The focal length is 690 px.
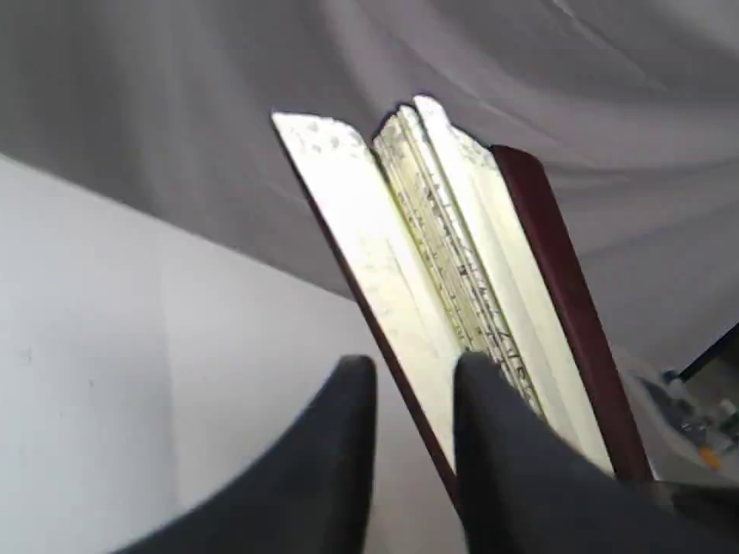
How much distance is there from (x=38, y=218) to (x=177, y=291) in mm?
80

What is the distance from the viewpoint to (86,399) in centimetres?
30.5

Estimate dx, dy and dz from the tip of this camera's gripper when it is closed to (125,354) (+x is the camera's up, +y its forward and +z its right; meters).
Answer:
(-0.014, 0.216, -0.124)

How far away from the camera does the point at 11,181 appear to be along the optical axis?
1.241ft

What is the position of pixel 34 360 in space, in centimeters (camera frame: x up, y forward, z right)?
(-3.4, 30.1, -13.9)

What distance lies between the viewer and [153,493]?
0.298 metres

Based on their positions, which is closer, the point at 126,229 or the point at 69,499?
the point at 69,499

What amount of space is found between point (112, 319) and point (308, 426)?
283 millimetres

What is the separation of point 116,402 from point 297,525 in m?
0.270

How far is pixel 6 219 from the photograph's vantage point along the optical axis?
35.5 cm

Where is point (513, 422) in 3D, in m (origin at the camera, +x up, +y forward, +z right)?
(-0.019, 0.091, 0.019)

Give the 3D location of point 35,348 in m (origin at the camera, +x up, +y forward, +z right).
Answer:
(-0.030, 0.306, -0.141)

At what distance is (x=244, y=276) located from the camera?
467 millimetres

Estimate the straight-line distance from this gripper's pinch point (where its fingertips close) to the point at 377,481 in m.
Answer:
0.307

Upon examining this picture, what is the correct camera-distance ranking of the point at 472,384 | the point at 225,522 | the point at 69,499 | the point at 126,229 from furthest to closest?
the point at 126,229 > the point at 69,499 > the point at 472,384 > the point at 225,522

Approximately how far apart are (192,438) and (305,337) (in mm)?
142

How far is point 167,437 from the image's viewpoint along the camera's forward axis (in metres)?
0.323

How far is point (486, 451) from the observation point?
0.288ft

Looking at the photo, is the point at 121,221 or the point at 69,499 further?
the point at 121,221

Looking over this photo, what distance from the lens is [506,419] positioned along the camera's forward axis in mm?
92

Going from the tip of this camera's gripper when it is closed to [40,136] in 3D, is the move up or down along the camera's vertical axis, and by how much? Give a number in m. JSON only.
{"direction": "up", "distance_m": 0.107}

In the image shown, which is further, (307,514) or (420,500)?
(420,500)

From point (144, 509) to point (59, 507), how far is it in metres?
0.035

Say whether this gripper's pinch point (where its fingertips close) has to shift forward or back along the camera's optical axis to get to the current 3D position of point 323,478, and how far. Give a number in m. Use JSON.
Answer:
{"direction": "back", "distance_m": 0.045}

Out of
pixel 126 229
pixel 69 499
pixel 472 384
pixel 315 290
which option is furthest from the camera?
pixel 315 290

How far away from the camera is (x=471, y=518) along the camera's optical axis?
0.102 metres

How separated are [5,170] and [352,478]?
1.195 feet
